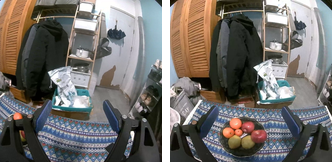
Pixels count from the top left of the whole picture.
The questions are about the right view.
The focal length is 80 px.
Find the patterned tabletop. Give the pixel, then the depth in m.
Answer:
(281, 137), 0.309 m

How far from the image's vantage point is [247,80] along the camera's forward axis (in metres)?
0.73

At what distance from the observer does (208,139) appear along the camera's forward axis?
292mm

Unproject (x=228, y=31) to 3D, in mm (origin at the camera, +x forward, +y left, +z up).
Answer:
(521, 181, 419)

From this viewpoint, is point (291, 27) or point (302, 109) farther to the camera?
point (291, 27)

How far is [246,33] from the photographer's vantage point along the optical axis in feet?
1.83

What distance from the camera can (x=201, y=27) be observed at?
46.8cm

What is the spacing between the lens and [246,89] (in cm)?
76.8

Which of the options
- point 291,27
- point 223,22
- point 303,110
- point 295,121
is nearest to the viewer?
point 295,121

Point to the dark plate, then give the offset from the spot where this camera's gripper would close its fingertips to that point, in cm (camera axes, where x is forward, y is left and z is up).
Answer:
(225, 147), offset (13.5, 12.8, -29.8)

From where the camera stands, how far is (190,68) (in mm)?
701

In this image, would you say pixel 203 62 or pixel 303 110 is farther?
pixel 203 62

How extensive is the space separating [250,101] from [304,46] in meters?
1.68

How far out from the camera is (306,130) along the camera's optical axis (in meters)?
0.05

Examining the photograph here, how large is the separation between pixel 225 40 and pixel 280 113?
0.68 metres

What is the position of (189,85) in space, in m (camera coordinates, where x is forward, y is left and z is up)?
(0.653, 0.686, -0.042)

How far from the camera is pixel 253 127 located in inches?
13.51

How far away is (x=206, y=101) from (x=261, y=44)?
2.603 ft

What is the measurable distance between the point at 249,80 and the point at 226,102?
515mm
